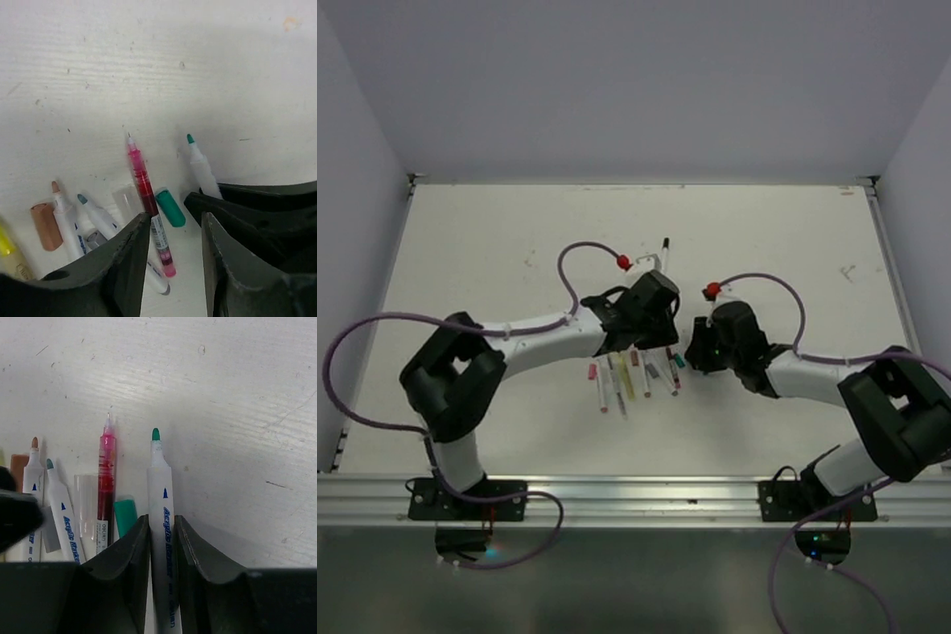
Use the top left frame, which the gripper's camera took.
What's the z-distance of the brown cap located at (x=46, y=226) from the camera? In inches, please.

7.1 inches.

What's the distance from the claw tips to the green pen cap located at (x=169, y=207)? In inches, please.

2.7 inches.

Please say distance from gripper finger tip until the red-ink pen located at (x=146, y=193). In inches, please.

2.6 inches.

